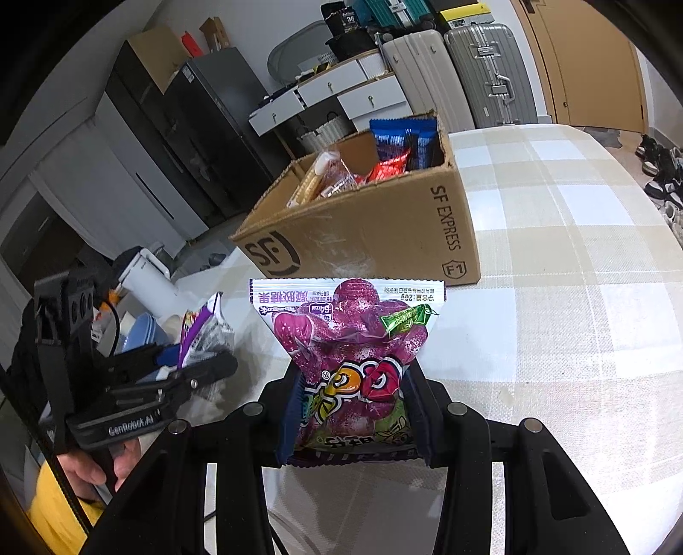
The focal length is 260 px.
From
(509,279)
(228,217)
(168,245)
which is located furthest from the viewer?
(168,245)

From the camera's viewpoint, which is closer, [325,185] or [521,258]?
[521,258]

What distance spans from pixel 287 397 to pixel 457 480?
0.059 meters

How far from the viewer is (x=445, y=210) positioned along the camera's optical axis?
142mm

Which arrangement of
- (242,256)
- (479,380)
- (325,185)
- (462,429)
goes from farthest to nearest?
(242,256)
(325,185)
(479,380)
(462,429)

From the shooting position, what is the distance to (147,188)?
6.763ft

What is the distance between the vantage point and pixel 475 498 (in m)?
0.041

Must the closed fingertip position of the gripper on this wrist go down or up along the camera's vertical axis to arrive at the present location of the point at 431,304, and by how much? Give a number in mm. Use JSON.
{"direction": "up", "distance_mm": 33}

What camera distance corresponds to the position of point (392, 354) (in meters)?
0.100

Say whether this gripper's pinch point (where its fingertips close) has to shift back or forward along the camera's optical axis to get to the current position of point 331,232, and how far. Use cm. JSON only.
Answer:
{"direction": "forward", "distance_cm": 4.8}

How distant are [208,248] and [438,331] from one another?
2.539m

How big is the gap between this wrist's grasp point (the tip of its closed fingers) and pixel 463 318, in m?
0.089

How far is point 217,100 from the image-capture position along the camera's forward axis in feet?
3.815

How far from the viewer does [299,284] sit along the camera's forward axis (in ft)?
0.340

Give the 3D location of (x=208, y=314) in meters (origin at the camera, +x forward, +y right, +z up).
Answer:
(0.181, -0.113, -0.015)

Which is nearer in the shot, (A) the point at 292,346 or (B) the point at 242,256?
(A) the point at 292,346

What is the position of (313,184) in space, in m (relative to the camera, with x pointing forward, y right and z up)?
(0.210, -0.035, 0.095)

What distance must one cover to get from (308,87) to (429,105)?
642mm

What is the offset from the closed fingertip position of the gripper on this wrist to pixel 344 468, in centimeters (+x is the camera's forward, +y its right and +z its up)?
(1.0, -0.7, -7.2)

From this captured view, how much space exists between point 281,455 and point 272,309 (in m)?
0.057

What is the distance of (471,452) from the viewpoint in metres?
0.055

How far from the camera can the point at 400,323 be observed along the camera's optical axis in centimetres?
10.2

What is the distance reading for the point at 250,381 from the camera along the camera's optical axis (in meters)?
0.223

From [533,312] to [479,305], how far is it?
1.59 inches

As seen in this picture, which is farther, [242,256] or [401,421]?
[242,256]

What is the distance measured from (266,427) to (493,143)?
0.442 metres

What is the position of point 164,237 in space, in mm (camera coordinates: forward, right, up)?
(2511, -2293, 704)
